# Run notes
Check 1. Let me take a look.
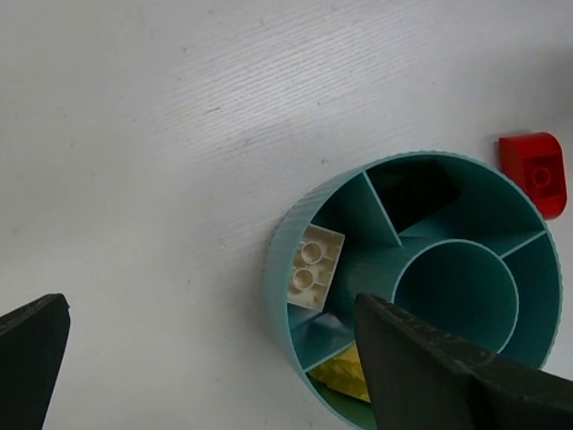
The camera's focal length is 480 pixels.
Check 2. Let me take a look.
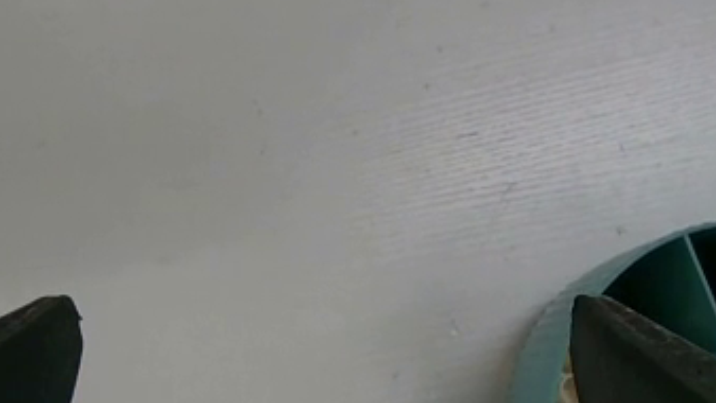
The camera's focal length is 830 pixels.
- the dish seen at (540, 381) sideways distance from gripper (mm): right by 72
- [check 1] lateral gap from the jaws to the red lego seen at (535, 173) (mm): right by 215
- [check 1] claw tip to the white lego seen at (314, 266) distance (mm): 147
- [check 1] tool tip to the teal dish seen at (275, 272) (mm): 116
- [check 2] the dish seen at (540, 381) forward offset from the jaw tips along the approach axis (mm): 56
